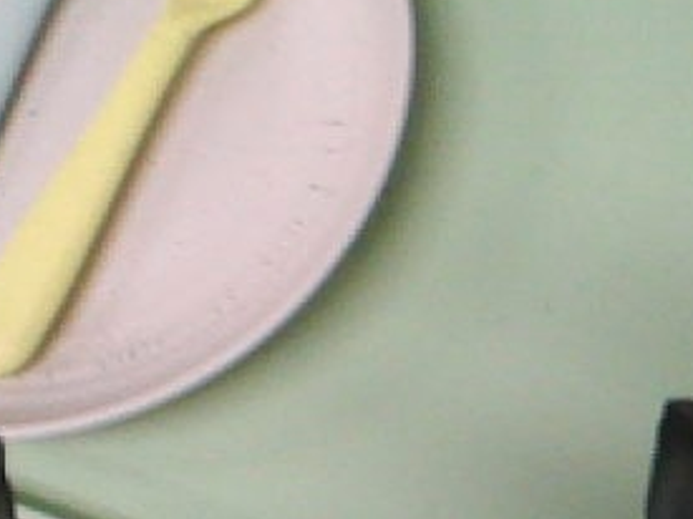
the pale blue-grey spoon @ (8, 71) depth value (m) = 0.32
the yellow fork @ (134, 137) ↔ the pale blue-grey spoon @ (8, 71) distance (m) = 0.04
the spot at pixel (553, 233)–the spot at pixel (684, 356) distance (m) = 0.04
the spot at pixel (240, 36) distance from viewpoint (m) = 0.33
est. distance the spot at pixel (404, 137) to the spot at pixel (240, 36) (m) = 0.05
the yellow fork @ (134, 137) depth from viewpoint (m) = 0.32
